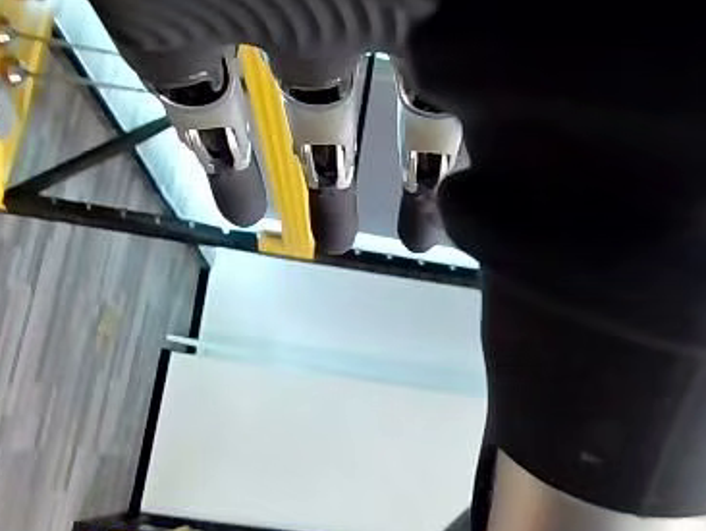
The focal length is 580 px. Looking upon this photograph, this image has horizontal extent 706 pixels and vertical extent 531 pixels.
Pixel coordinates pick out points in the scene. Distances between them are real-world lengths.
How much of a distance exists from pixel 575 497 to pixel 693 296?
0.034 m

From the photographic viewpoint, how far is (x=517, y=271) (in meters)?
0.059

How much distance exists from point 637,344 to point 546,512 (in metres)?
0.034

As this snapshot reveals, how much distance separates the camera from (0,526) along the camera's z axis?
1427mm

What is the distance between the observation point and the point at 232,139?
164 millimetres

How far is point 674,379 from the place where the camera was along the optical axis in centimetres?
5.5

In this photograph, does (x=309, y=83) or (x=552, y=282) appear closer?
(x=552, y=282)

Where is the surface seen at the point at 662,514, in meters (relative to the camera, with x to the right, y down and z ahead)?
(0.040, 0.032, 0.067)

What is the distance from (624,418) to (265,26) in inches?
2.63

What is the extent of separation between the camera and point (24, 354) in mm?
1451

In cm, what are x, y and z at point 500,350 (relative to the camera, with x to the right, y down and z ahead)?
(1.8, 1.0, 6.9)

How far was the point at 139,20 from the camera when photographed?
0.084m

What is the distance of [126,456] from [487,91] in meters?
2.232

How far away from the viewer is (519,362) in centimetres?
6.6

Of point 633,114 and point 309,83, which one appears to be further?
point 309,83

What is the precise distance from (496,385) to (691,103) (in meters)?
0.040

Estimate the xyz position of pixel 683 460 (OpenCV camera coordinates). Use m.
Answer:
(0.038, 0.022, 0.060)

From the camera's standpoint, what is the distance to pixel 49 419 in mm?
1578

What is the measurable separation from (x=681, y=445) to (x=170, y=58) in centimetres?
10.5

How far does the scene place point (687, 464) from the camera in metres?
0.061
